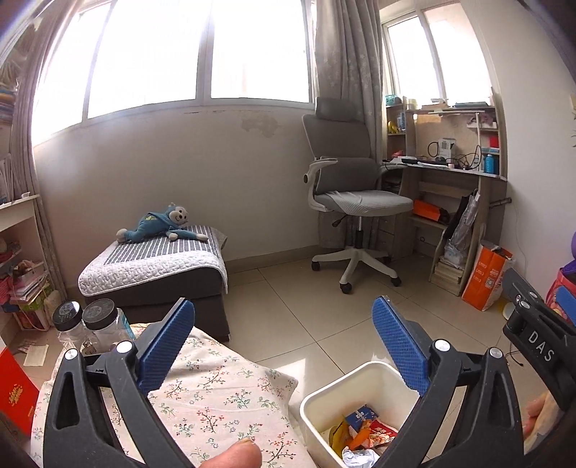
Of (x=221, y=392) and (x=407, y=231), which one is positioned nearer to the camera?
(x=221, y=392)

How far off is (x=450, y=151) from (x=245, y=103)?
54.32 inches

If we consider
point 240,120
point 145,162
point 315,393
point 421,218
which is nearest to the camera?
point 315,393

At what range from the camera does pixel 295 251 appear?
156.1 cm

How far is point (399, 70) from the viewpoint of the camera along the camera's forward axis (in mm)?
1389

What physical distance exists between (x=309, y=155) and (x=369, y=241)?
0.762 m

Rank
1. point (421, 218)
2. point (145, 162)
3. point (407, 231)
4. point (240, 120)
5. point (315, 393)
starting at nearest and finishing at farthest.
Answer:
point (315, 393)
point (145, 162)
point (240, 120)
point (421, 218)
point (407, 231)

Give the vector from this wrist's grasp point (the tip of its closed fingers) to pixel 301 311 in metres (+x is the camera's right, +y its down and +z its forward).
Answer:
(0.084, 0.314, 0.896)

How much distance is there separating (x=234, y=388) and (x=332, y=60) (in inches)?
69.79

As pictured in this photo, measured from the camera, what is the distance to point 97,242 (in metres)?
0.996

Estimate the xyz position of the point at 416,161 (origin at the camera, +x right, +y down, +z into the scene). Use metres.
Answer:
(0.770, -0.448, 1.064)

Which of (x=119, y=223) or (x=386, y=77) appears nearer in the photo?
(x=119, y=223)

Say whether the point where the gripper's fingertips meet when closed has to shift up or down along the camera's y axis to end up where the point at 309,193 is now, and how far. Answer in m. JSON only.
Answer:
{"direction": "up", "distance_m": 0.308}

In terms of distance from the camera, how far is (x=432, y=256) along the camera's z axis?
1.449 metres

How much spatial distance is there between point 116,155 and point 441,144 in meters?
2.058

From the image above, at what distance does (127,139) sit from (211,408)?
130.3cm

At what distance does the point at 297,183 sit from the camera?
4.696 feet

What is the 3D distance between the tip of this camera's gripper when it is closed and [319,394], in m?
0.350

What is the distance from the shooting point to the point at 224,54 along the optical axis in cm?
100.6

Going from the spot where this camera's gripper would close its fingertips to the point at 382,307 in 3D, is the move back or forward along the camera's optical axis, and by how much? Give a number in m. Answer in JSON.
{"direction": "back", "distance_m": 0.025}

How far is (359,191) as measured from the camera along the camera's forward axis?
134.5cm

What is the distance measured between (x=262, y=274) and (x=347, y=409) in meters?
1.041

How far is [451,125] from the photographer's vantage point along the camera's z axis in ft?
3.589

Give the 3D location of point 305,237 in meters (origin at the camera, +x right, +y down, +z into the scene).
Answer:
(0.155, -0.008, 1.576)

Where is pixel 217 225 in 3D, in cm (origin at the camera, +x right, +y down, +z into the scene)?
(-39.7, -7.6, 130.5)

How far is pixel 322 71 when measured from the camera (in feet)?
3.894

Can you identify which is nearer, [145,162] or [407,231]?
[145,162]
